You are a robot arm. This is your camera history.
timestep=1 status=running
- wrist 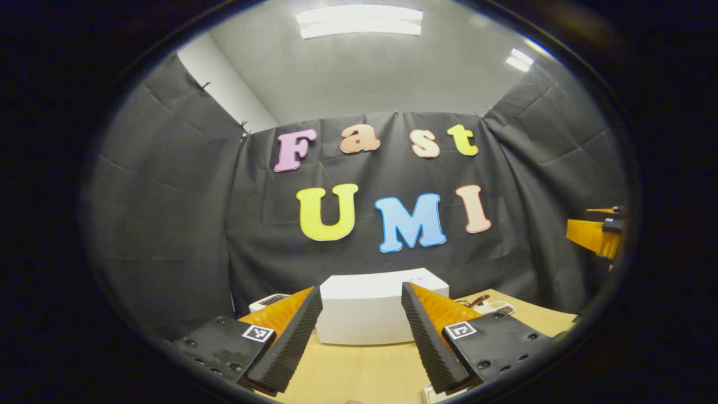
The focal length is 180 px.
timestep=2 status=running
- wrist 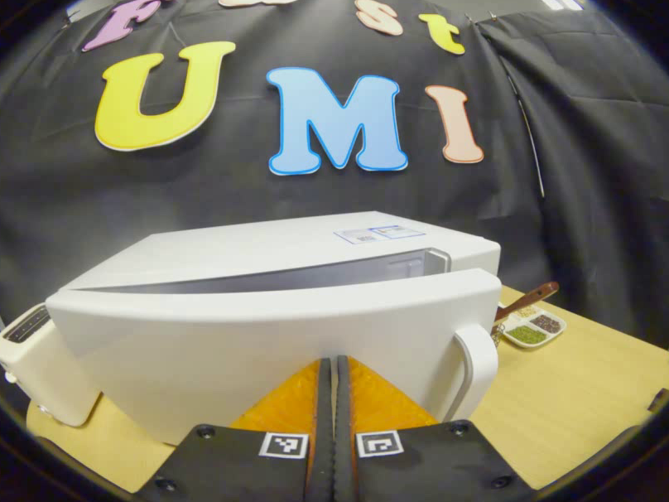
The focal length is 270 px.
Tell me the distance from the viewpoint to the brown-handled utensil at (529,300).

30.7 centimeters

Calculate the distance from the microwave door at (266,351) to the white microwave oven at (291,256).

10.6 centimeters

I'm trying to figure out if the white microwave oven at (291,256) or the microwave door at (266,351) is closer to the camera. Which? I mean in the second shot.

The microwave door

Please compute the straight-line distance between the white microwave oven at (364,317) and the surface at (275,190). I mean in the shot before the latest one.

92.3 centimeters

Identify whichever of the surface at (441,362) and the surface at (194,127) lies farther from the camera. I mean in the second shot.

The surface at (194,127)

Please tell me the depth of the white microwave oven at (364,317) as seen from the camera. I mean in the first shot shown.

44.9 centimeters

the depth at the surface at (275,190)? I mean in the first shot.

102.1 centimeters

